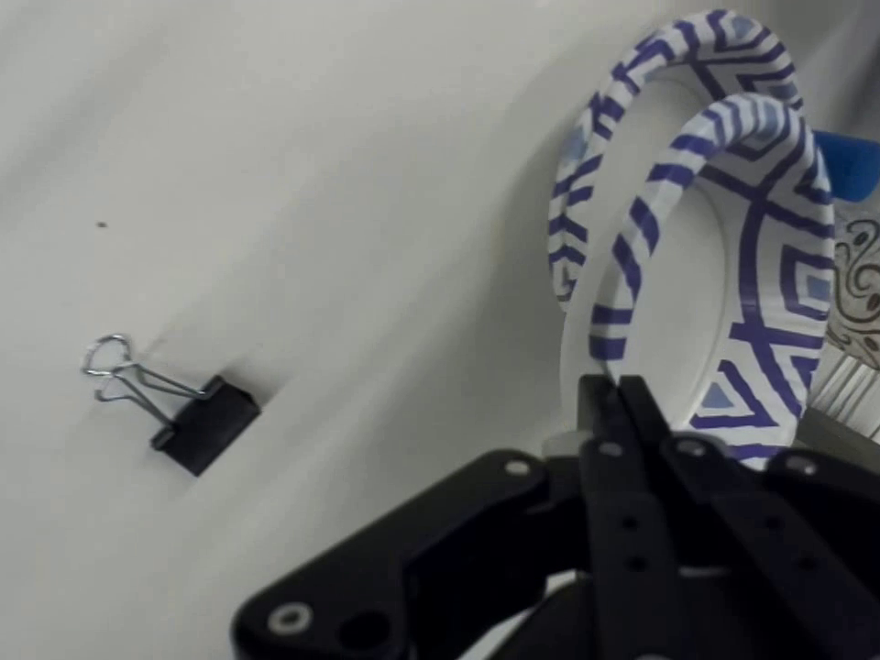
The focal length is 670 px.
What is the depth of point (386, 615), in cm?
8.8
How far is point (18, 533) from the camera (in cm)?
22.7
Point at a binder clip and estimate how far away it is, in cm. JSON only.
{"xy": [194, 436], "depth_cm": 23.6}
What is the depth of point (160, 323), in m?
0.225
